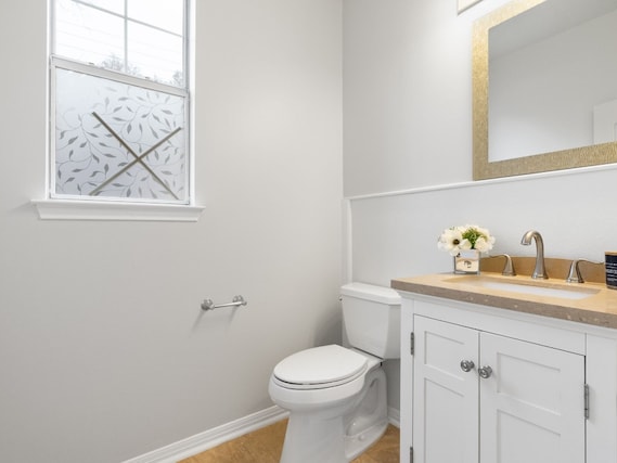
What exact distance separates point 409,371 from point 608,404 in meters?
0.55

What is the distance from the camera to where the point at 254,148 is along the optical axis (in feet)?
6.13

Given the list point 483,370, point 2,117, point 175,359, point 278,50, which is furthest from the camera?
point 278,50

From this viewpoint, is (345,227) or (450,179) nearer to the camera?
(450,179)

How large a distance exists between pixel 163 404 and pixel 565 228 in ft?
5.98

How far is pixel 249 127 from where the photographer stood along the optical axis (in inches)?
72.9

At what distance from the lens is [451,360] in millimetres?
1060

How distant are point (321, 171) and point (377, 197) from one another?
41 cm

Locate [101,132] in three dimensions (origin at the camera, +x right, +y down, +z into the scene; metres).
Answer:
(-0.90, -0.43, 1.51)

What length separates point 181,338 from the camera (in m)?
1.65

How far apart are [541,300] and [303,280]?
137cm

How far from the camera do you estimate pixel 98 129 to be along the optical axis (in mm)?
1501

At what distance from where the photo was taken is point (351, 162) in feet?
7.08

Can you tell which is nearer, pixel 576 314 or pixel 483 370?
pixel 576 314

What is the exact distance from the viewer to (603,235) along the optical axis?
113 centimetres

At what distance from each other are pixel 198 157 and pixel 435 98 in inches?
46.4

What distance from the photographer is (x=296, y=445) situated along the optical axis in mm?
1431

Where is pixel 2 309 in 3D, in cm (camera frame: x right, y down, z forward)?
(-112, 29, 127)

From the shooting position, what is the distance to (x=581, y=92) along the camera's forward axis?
1.19 meters

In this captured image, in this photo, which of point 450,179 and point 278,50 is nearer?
point 450,179

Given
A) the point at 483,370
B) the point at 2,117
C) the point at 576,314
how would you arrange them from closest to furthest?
the point at 576,314 → the point at 483,370 → the point at 2,117

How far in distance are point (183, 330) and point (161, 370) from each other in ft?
0.65

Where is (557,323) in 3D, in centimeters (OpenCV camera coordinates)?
(60, 22, 82)
